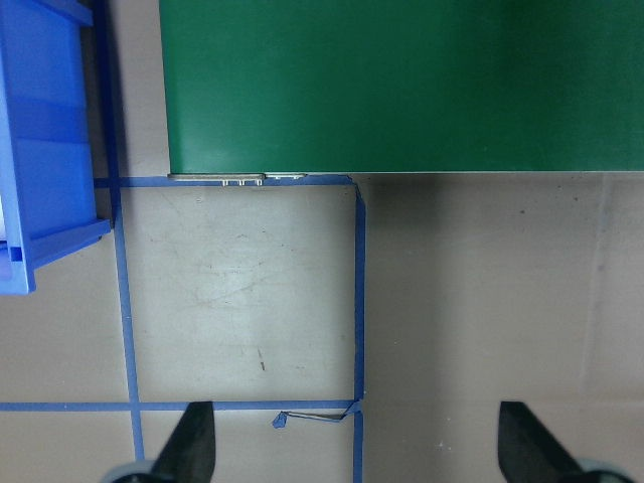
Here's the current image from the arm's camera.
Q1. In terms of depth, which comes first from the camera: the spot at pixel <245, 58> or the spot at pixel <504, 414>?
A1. The spot at pixel <504, 414>

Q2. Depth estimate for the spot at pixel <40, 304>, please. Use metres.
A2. 0.478 m

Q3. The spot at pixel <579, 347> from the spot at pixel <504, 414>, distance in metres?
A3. 0.415 m

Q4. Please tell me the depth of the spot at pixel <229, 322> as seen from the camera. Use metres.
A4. 0.483 m

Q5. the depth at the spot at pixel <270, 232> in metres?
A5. 0.465 m

